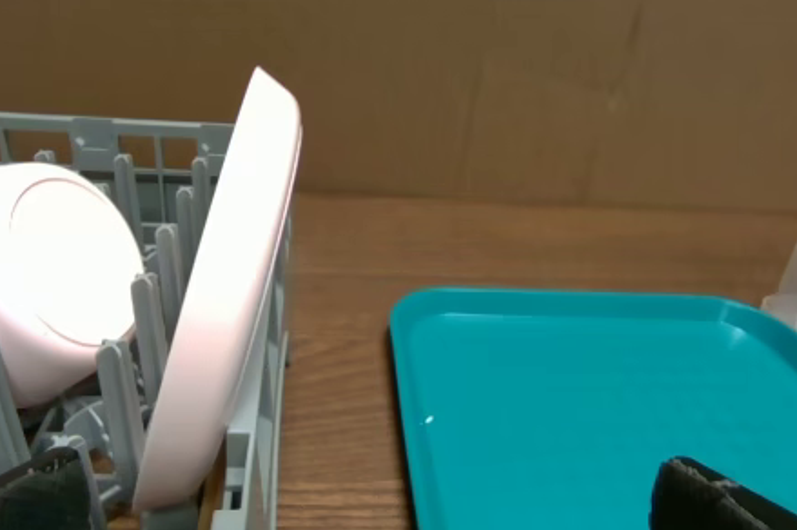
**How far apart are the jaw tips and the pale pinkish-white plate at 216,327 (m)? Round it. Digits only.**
0.09

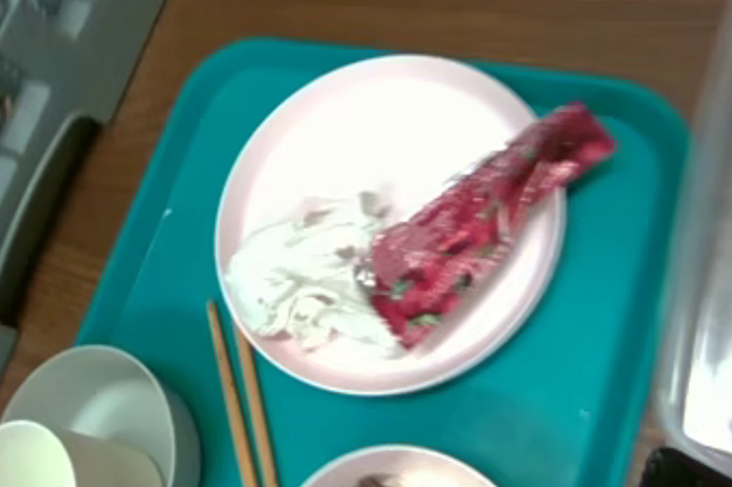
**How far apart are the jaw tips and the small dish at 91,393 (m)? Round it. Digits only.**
0.34

